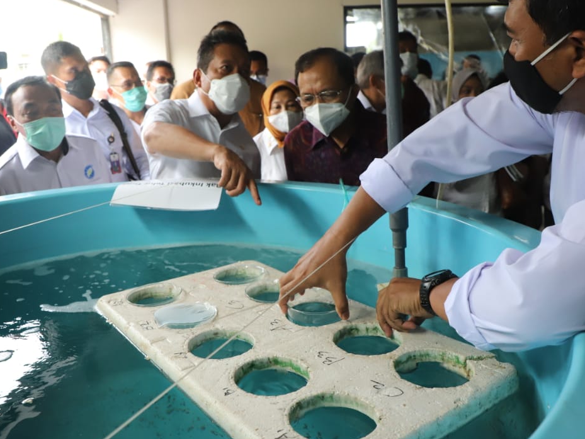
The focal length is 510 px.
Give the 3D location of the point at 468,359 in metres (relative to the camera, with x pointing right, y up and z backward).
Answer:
(0.24, -0.19, -0.72)

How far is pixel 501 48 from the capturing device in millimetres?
6193

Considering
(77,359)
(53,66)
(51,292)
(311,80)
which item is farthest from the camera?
(53,66)

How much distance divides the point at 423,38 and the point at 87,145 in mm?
4749

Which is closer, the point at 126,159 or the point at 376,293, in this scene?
the point at 376,293

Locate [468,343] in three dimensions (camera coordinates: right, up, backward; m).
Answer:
(0.26, -0.19, -0.78)

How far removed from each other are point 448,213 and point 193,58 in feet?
17.0

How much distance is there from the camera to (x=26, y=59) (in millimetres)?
3961

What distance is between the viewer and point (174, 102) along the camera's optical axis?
1.81m

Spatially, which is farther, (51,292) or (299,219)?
(299,219)

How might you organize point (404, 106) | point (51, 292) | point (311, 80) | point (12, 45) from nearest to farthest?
1. point (51, 292)
2. point (311, 80)
3. point (404, 106)
4. point (12, 45)

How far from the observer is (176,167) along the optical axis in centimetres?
170

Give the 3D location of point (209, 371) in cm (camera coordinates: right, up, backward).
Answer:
(-12, -21, -70)

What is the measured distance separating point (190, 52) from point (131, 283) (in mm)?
5105

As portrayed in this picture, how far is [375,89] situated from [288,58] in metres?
3.69

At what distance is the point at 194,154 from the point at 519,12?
93 cm

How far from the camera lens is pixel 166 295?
1.04m

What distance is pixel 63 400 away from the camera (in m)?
0.67

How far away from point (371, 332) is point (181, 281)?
416 millimetres

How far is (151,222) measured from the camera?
1389 mm

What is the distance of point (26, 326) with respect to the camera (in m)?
0.89

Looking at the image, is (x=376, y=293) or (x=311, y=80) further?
(x=311, y=80)

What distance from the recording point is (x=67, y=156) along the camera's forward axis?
2.16 m
